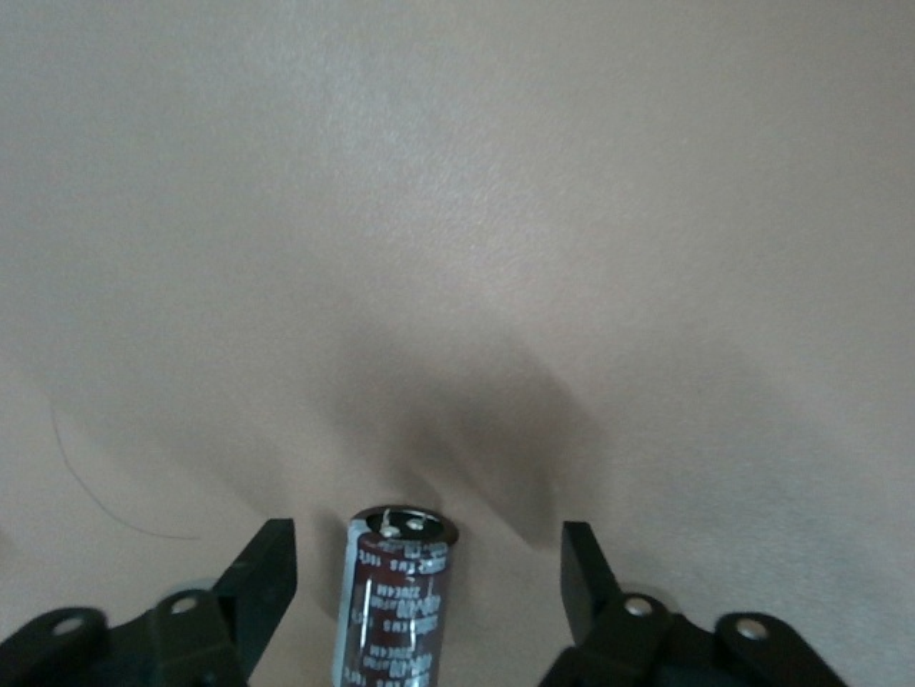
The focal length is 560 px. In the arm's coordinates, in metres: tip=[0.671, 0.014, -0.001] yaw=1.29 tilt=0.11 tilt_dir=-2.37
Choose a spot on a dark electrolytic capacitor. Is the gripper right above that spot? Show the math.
Dark electrolytic capacitor: at (401, 601)
Where the gripper would land: (427, 559)
Offset right in the picture ≈ -0.004 m
Offset up in the picture ≈ -0.002 m
Picture right, in the arm's axes = (cos(yaw), sin(yaw)) = (cos(1.29), sin(1.29)) = (0.277, 0.961)
Picture up, in the arm's axes = (-sin(yaw), cos(yaw)) = (-0.961, 0.277)
Move = offset right * picture right + offset up * picture up = -0.004 * (0.277, 0.961) + (-0.002) * (-0.961, 0.277) = (0.001, -0.004) m
Target = tip + move = (0.671, 0.014) + (0.001, -0.004) = (0.672, 0.010) m
Length of the move = sqrt(0.001^2 + (-0.004)^2) = 0.004 m
Lined up (within 0.02 m)? 0.004 < 0.02, so yes
